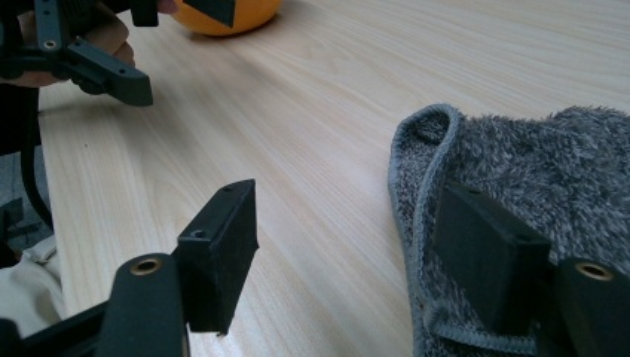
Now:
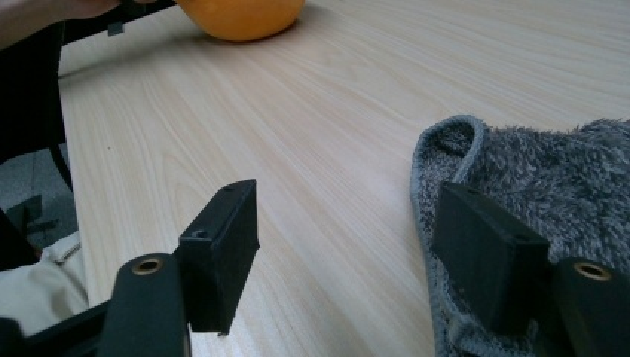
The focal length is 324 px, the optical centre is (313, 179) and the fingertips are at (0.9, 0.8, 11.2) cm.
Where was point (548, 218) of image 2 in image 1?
[522, 204]
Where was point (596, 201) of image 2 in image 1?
[567, 186]
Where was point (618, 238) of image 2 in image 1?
[587, 221]
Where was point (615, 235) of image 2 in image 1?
[584, 218]
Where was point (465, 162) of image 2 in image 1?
[440, 150]
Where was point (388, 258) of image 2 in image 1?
[368, 248]
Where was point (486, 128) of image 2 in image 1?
[461, 116]
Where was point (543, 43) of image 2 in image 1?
[520, 34]
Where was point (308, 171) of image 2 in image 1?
[288, 164]
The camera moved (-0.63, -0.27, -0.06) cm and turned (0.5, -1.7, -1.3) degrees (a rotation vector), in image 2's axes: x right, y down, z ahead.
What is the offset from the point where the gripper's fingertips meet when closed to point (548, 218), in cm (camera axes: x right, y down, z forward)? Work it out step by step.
Same point in image 1: (522, 204)
Lens distortion: small
Without the rotation = (522, 204) rotated by (-0.5, 1.7, 1.3) degrees = (535, 212)
Disparity in x = 535 - 548 = -13 px
Pixels from centre = 535 - 313 = 222 px
Depth = (focal length * move right - pixels from centre * move ahead) / disparity = (324 * (-0.63) - 222 * (-0.06)) / (-13) = (-204.12 - (-13.32)) / (-13) = -190.8 / (-13) = 14.7 cm
Right of the camera = (x - centre x) * depth / focal length = (548 - 313) * 14.7 / 324 = 10.7 cm
Down from the camera = (y - centre y) * depth / focal length = (218 - 179) * 14.7 / 324 = 1.8 cm
Offset = (right, down, depth) - fingertips = (10.7, 1.8, 14.7) - (0.9, 0.8, 11.2) = (9.8, 1.0, 3.5) cm
If I closed now, would that point be between the fingertips? no
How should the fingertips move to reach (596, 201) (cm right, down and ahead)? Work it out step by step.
Same point in image 1: (567, 186)
Lens distortion: small
Without the rotation = (567, 186) rotated by (-0.5, 1.7, 1.3) degrees = (583, 195)
Disparity in x = 583 - 596 = -13 px
Pixels from centre = 583 - 313 = 270 px
Depth = (focal length * move right - pixels from centre * move ahead) / disparity = (324 * (-0.63) - 270 * (-0.06)) / (-13) = (-204.12 - (-16.2)) / (-13) = -187.92 / (-13) = 14.5 cm
Right of the camera = (x - centre x) * depth / focal length = (596 - 313) * 14.5 / 324 = 12.7 cm
Down from the camera = (y - centre y) * depth / focal length = (201 - 179) * 14.5 / 324 = 1.0 cm
Offset = (right, down, depth) - fingertips = (12.7, 1.0, 14.5) - (0.9, 0.8, 11.2) = (11.8, 0.2, 3.3) cm
If I closed now, would that point be between the fingertips? no
